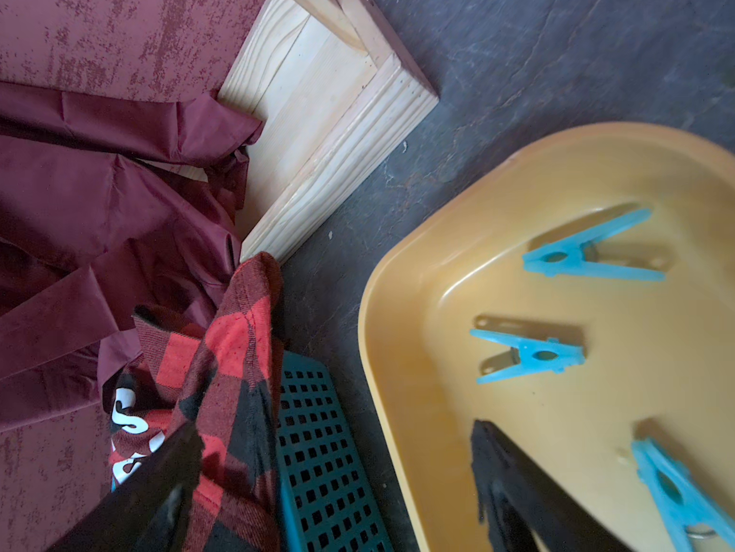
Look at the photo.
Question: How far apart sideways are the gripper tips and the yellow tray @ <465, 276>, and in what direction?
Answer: Taken left-right from the claw, the yellow tray @ <465, 276> is located 86 millimeters to the right.

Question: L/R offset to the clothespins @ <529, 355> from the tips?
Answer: To line the gripper up with the clothespins @ <529, 355>, it needs to move 105 millimeters to the right.

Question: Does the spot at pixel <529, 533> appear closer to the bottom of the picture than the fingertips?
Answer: Yes.

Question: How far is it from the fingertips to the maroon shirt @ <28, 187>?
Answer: The Euclidean distance from the gripper fingertips to the maroon shirt @ <28, 187> is 432 millimeters.

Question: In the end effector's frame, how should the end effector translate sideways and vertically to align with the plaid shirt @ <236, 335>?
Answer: To center the plaid shirt @ <236, 335> on the tool axis, the gripper moves 59 millimeters to the left and 36 millimeters down.

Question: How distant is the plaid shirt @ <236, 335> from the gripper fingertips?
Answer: Straight-line range from the fingertips to the plaid shirt @ <236, 335>: 113 millimeters.

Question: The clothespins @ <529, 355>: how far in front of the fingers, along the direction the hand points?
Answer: Counting only the direction the gripper points, the clothespins @ <529, 355> are ahead of the jaw tips by 71 millimeters.

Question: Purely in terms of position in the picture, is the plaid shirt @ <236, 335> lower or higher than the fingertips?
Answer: The plaid shirt @ <236, 335> is higher in the picture.

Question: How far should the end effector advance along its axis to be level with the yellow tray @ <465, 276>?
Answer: To be level with the yellow tray @ <465, 276>, the gripper must still advance 122 millimeters.

